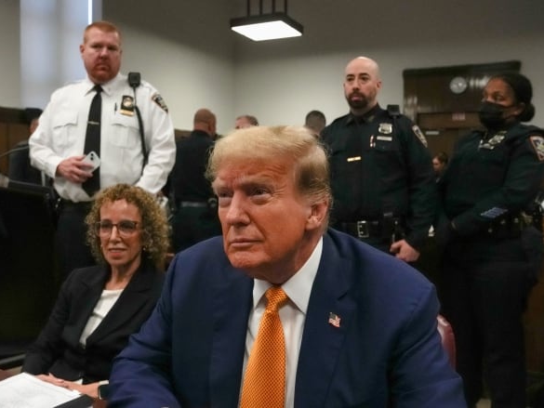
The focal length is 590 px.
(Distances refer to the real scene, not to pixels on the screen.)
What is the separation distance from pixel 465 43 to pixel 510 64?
832 millimetres

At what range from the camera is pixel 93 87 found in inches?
103

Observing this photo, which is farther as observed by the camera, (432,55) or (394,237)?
(432,55)

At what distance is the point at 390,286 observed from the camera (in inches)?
45.1

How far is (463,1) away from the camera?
9.76 meters

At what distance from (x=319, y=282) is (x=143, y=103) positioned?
1746 millimetres

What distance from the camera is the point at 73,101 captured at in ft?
8.60

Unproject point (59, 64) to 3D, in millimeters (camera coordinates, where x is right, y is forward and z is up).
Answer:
(-2756, 7569, 1806)

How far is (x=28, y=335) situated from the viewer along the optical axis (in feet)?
11.6

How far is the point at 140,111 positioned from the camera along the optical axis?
2.64 m

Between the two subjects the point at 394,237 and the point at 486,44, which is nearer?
the point at 394,237

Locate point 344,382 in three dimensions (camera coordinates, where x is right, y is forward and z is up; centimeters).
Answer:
(13, 108, -32)

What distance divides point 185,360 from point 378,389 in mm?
387

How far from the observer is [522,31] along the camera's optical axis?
947 centimetres

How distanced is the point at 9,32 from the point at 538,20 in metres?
7.64

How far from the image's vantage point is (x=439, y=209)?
9.41 ft

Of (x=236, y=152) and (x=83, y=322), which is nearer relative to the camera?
(x=236, y=152)

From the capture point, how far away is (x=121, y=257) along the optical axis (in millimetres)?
1993

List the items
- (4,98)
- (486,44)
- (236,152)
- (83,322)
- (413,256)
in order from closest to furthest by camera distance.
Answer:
(236,152) < (83,322) < (413,256) < (4,98) < (486,44)

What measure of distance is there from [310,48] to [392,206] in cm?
865

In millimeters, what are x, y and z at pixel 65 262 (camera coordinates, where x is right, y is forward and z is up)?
(-918, 2602, -261)

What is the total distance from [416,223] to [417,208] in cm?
7

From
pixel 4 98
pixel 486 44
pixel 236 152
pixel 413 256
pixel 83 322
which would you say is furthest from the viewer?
pixel 486 44
